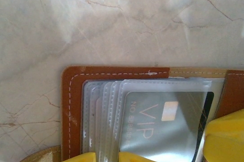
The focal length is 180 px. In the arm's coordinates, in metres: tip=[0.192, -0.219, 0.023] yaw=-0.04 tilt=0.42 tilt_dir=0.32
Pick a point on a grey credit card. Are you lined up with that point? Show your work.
Grey credit card: at (166, 120)
Going straight down, the gripper lands at: (106, 160)
Error right in the image ≈ 0.031 m
Error up in the image ≈ 0.020 m
Image right, in the arm's axes = (cos(yaw), sin(yaw)) = (cos(-0.04), sin(-0.04)) = (0.999, -0.040)
Image up, in the arm's axes = (-sin(yaw), cos(yaw)) = (0.040, 0.999)
Move = error right * image right + error up * image up = 0.031 * (0.999, -0.040) + 0.020 * (0.040, 0.999) = (0.032, 0.019) m
New position = tip + move = (0.192, -0.219) + (0.032, 0.019) = (0.224, -0.200) m
Distance to move = sqrt(0.032^2 + 0.019^2) = 0.037 m
Lined up (within 0.02 m)? 0.037 >= 0.02, so no
